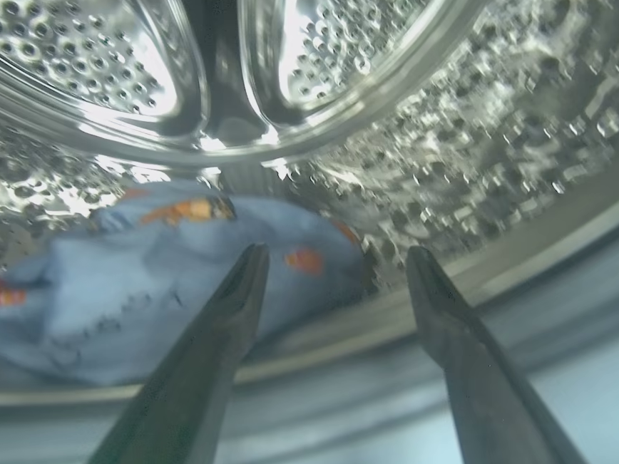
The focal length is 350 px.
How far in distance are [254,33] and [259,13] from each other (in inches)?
0.55

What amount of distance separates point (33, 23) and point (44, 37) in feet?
0.034

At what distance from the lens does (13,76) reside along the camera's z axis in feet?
0.857

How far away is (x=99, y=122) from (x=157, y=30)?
9.3cm

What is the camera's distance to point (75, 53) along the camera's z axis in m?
0.265

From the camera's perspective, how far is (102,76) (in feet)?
0.916

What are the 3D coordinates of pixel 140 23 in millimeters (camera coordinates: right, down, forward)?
(-123, -152, 257)

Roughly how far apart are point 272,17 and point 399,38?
99 millimetres

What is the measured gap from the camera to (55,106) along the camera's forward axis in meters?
0.283

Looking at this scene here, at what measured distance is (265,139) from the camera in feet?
1.041

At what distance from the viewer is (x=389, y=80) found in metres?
0.274

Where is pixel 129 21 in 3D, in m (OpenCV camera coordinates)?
(-0.131, -0.153, 0.256)

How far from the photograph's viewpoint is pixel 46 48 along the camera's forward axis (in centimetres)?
25.8

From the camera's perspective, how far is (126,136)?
1.018 ft

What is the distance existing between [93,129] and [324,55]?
0.654ft

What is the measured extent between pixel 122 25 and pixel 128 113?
69 millimetres

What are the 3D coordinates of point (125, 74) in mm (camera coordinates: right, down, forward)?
(-144, -124, 281)

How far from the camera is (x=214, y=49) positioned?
268mm
